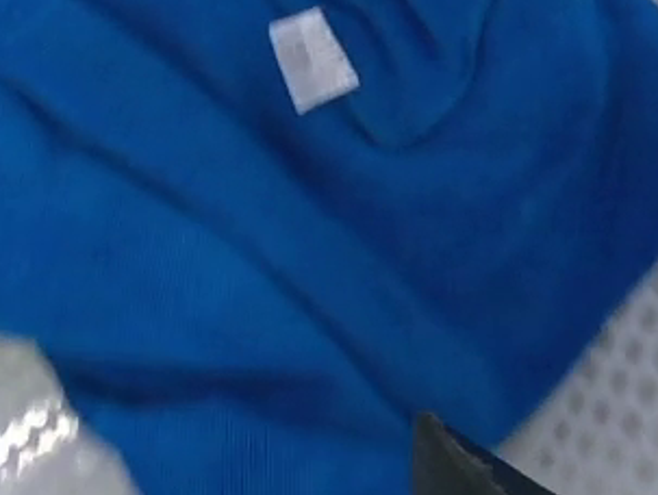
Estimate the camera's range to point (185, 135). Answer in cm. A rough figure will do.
Approx. 24cm.
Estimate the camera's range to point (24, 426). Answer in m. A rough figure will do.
Approx. 0.22m.
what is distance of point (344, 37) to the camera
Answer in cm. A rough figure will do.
Approx. 27cm.
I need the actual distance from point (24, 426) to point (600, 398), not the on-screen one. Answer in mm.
Approx. 167mm.
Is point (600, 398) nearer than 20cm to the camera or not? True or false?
False.
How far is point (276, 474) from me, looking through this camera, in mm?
Approx. 208mm.
